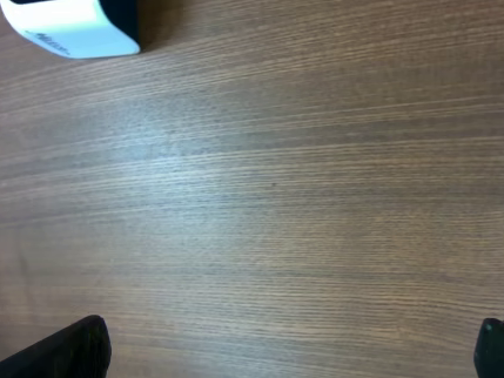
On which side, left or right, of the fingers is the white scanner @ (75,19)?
Left.
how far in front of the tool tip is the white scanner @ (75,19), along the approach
Still 22.9 centimetres.
